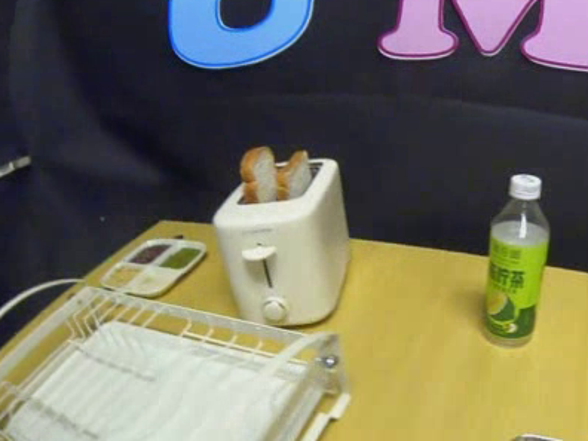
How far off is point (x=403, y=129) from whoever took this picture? Around 29.0in.
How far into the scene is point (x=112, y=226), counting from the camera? Around 45.1in.
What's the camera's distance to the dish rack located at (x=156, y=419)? Around 18.5in.
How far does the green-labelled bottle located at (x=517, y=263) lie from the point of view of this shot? Around 17.4in.
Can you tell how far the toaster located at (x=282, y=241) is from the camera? Around 21.2in.
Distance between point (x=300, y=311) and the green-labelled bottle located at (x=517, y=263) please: Around 10.3in.
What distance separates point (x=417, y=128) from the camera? Around 28.5in.
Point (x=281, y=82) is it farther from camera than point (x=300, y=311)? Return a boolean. True
